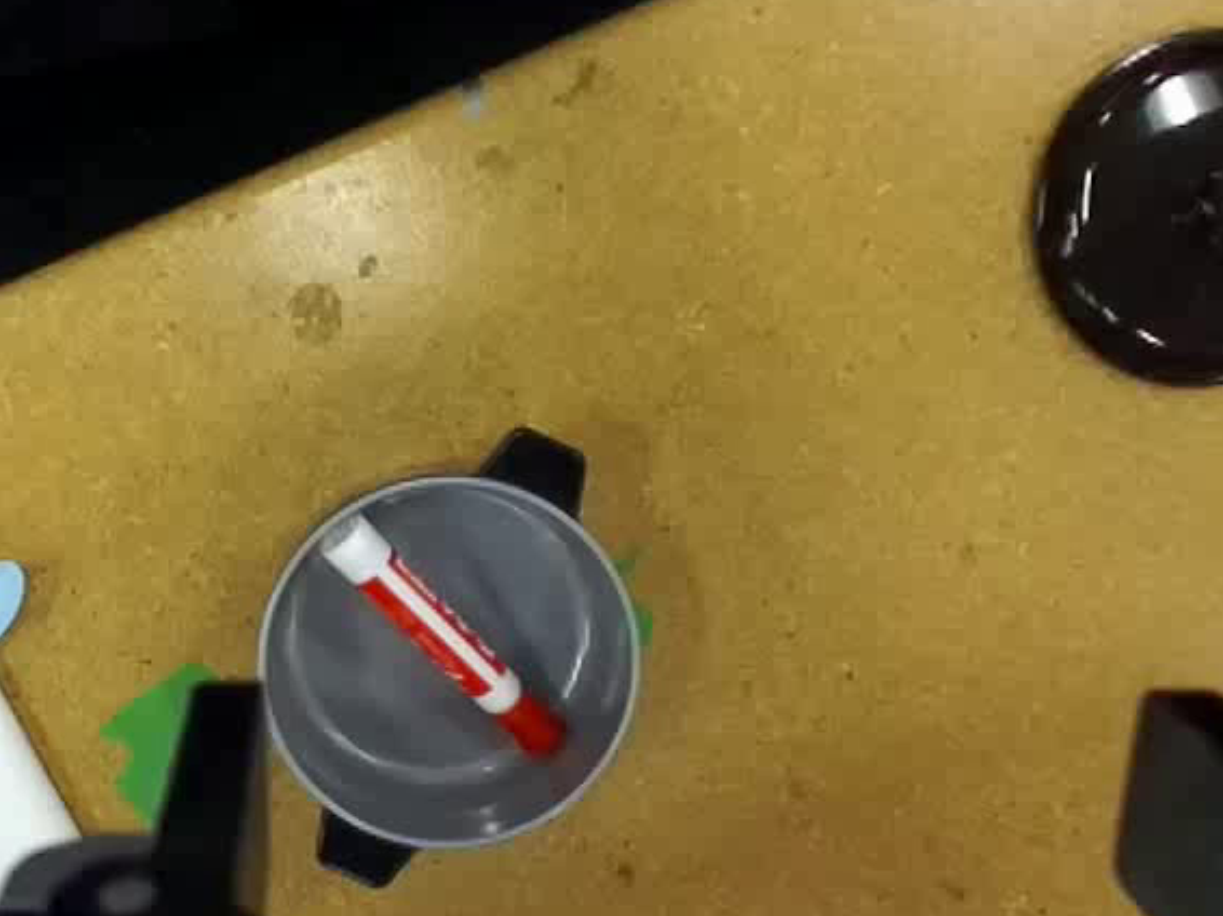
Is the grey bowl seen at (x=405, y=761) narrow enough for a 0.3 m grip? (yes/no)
Yes.
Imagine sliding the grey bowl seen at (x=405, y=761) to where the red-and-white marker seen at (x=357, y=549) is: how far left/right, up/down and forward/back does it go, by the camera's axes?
Left: 0.015 m, up: 0.077 m, back: 0.071 m.
